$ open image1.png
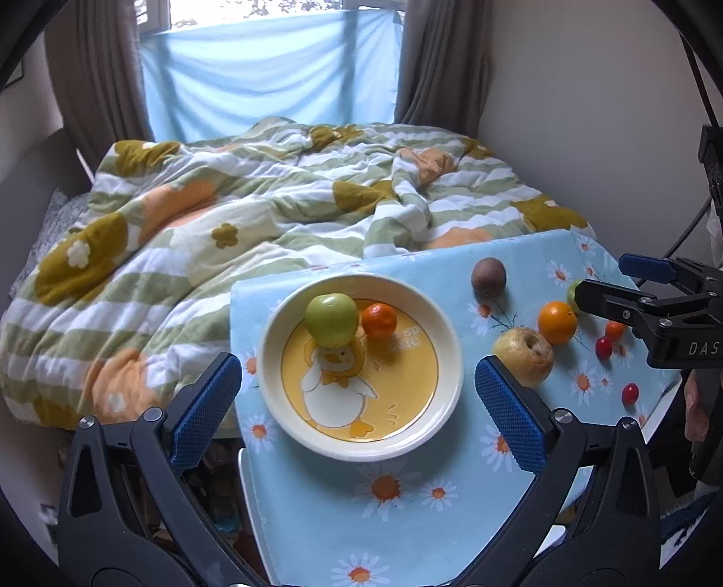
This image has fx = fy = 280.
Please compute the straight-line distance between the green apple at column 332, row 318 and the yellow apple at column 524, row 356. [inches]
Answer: ~7.6 inches
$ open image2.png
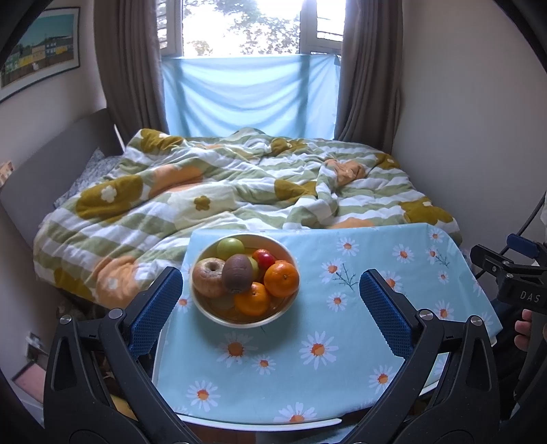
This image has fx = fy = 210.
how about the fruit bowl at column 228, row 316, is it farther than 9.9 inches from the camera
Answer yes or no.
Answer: Yes
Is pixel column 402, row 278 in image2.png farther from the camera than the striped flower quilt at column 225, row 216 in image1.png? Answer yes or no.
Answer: No
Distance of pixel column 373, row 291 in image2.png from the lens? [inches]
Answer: ~3.7 inches
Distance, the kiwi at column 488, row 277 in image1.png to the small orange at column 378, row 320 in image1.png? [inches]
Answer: ~6.5 inches
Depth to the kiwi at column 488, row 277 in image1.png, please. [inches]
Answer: ~13.1 inches
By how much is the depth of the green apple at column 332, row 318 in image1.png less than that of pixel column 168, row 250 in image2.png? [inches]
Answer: 14.5 inches
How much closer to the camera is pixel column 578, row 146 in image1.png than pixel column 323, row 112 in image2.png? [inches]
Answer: 30.1 inches
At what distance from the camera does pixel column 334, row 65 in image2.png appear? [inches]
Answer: ~48.8 inches
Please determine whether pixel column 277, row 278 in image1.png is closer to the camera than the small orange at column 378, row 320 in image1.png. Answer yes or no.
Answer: No
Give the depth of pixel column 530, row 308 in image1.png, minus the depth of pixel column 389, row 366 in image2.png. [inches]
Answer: 4.0 inches
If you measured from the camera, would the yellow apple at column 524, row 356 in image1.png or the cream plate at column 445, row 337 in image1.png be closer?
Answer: The yellow apple
